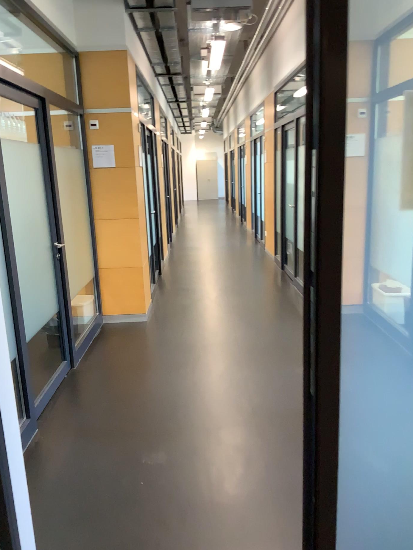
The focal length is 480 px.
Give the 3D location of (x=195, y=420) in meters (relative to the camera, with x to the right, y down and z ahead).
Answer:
(-0.07, 0.90, 2.97)

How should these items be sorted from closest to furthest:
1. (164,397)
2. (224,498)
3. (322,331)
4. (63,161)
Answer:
(322,331) < (224,498) < (164,397) < (63,161)

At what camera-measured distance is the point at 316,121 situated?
3.87 ft

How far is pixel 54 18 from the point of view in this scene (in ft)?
12.7

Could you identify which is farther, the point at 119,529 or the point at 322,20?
the point at 119,529

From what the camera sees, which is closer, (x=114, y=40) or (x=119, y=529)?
(x=119, y=529)

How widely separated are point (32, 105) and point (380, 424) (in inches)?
107

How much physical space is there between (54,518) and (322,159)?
1953 millimetres

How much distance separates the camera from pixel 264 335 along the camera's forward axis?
441 cm

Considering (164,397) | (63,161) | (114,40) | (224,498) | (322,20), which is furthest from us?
(63,161)

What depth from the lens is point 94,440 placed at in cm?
278

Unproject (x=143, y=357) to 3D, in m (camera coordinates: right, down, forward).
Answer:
(-0.53, 0.70, 4.00)

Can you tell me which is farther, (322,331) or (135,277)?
(135,277)

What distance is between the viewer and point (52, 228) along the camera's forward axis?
3.53 meters

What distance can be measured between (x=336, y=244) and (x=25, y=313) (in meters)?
3.36

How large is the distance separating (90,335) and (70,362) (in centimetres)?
84

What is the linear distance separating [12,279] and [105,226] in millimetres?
2244

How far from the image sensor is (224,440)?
8.97ft

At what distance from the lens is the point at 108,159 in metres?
4.57

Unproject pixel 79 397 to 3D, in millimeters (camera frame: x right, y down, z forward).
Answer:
(-887, 858, 3318)

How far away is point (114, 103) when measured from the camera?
14.6ft

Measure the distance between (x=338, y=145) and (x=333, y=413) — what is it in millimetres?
732

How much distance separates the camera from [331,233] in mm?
1234
